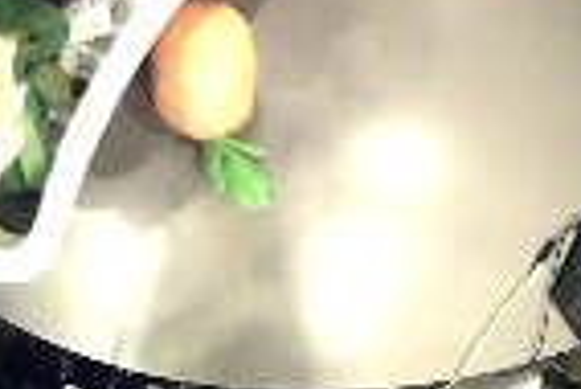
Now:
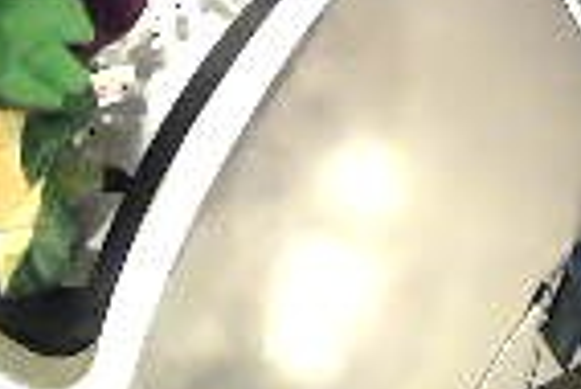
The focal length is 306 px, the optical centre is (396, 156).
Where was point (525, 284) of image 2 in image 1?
[531, 240]
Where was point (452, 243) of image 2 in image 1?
[437, 185]
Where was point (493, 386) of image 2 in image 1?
[493, 345]
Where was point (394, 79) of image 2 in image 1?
[366, 17]
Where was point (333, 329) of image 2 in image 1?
[305, 261]
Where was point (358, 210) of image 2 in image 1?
[328, 142]
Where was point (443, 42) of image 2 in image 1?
out of view
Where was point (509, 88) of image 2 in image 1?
[503, 31]
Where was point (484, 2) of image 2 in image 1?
out of view
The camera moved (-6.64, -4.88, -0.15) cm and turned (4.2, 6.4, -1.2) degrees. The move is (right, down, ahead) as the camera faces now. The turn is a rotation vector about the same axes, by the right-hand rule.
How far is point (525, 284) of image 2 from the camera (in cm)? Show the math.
Match in image 1: (531, 240)
Lens distortion: too large to triangulate
Estimated depth ~ 54.4 cm
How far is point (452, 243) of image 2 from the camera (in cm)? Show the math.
Match in image 1: (437, 185)
Lens distortion: small
Without the rotation = (437, 185) rotated by (-4.2, -6.4, 1.2) degrees = (402, 208)
Shift in x = 402 - 452 = -50 px
Pixels from centre = 402 - 396 = 6 px
Depth = (focal length * move right - pixels from centre * move ahead) / shift = (306 * (-6.64) - 6 * (-0.15)) / (-50) = (-2031.84 - (-0.9)) / (-50) = -2030.94 / (-50) = 40.6 cm
